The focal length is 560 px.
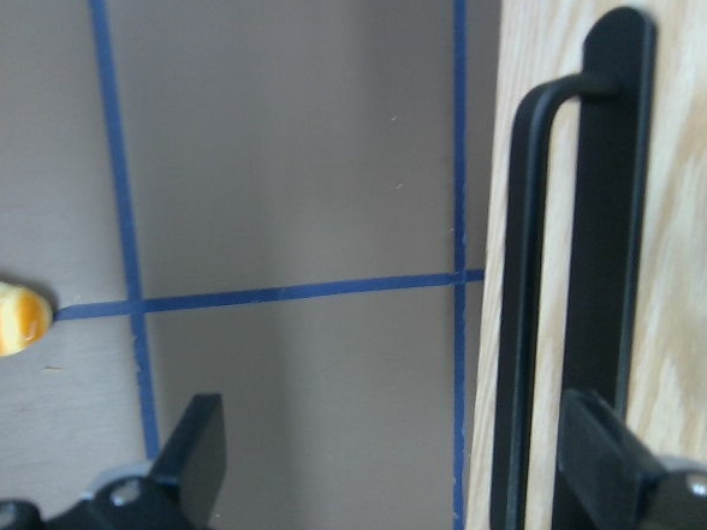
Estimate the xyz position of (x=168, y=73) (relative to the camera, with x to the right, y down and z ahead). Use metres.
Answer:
(-0.120, -0.124, 0.365)

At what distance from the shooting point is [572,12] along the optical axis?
0.702 ft

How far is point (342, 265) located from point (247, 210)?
0.080 m

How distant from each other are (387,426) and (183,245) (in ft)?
0.700

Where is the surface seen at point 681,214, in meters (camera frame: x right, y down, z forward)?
(0.108, -0.017, 0.186)

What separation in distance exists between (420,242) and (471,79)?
12.6 cm

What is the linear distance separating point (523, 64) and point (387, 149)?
0.179m

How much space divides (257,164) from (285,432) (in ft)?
0.665

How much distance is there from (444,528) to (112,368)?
1.002 feet

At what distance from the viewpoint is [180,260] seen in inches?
15.26

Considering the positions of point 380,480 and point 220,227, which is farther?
point 380,480

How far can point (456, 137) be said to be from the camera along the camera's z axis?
42.3 centimetres

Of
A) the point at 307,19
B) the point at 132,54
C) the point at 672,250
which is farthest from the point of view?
the point at 307,19

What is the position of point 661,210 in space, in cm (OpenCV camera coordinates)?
(10.5, -1.8, 19.1)

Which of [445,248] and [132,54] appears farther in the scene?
[445,248]

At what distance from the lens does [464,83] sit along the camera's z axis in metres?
0.417

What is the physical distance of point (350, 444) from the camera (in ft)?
1.462

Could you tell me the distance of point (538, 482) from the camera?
0.779 ft

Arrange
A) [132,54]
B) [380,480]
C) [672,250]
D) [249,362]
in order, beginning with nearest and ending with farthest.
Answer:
[672,250]
[132,54]
[249,362]
[380,480]

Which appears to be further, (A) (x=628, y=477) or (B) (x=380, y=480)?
(B) (x=380, y=480)

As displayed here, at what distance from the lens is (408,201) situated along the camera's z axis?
1.385 ft

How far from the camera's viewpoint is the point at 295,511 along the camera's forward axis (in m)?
0.444

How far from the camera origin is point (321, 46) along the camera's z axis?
38.7 cm
